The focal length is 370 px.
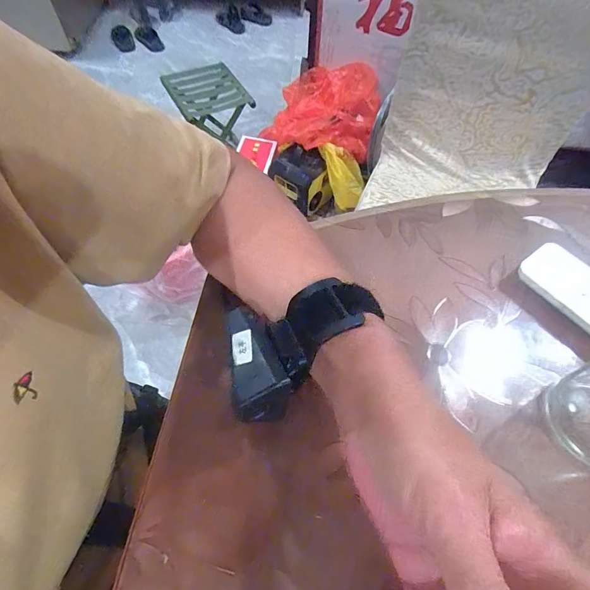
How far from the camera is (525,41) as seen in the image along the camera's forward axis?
0.667 meters

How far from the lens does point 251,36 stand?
218.5 centimetres

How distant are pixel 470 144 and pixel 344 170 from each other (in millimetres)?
364

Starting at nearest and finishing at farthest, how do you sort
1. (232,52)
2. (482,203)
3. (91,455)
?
(91,455), (482,203), (232,52)

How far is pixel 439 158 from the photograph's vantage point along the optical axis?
0.881 metres

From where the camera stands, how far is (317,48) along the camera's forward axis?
1273 mm

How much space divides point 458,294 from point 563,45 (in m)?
0.664

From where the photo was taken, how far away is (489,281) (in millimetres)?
312

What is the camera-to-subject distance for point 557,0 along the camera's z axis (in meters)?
0.618

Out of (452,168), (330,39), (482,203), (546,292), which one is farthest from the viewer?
(330,39)

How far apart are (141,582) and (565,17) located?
0.944m

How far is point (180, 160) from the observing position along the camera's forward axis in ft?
0.791

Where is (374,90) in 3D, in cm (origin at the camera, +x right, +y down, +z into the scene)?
(23.3, -60.0, 108.1)

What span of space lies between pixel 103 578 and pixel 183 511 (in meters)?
0.165

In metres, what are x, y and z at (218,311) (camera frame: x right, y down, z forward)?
(-0.056, 0.012, 0.270)

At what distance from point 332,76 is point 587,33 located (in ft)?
2.325

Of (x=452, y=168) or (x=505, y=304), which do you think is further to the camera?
(x=452, y=168)

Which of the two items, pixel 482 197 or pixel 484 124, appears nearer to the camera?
pixel 482 197

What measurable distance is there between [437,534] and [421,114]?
2.890ft

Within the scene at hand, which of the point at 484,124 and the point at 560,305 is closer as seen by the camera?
the point at 560,305

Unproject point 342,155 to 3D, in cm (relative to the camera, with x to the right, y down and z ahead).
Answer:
(14.3, -42.6, 112.1)

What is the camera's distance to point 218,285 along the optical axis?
0.283 m

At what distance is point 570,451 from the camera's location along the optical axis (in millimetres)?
241
